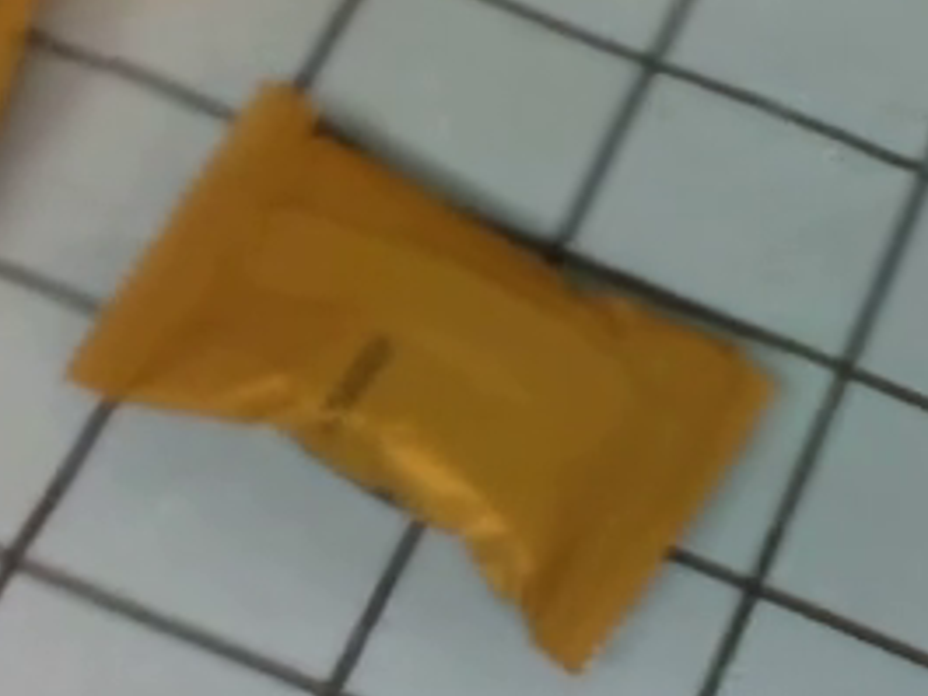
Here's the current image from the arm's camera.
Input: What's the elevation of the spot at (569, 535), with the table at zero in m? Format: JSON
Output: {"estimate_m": 0.015}
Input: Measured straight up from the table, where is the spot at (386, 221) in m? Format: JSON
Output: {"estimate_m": 0.019}
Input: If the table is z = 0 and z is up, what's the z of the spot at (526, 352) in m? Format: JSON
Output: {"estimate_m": 0.023}
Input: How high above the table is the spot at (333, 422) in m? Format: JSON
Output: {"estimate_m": 0.022}
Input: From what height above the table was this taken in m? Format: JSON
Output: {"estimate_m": 0.286}
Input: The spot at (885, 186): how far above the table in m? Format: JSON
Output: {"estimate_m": 0.000}
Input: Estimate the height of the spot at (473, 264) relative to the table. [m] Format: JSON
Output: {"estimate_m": 0.022}
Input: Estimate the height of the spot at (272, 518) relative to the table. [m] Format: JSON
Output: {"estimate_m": 0.000}
